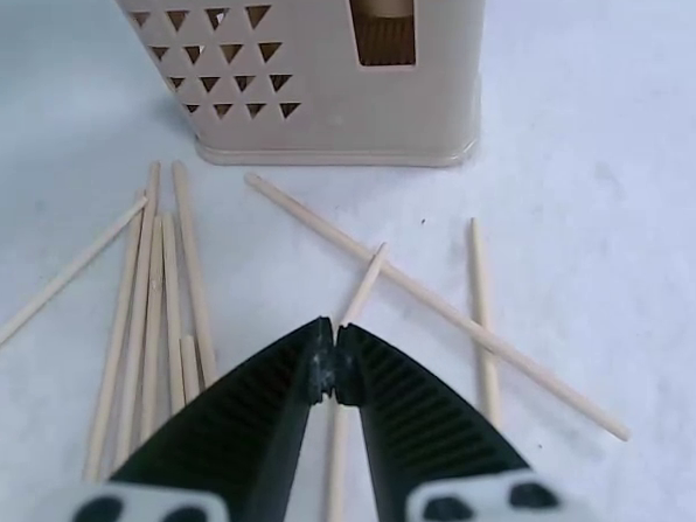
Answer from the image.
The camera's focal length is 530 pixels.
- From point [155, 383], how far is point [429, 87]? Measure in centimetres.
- 16.5 centimetres.
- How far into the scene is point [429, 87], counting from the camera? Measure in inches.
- 8.5 inches.
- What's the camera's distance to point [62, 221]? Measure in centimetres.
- 27.9 centimetres.
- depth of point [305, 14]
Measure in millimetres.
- 190 millimetres.
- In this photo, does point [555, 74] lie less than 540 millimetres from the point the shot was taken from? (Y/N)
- Y.
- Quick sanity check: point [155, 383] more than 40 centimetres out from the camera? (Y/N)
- N.
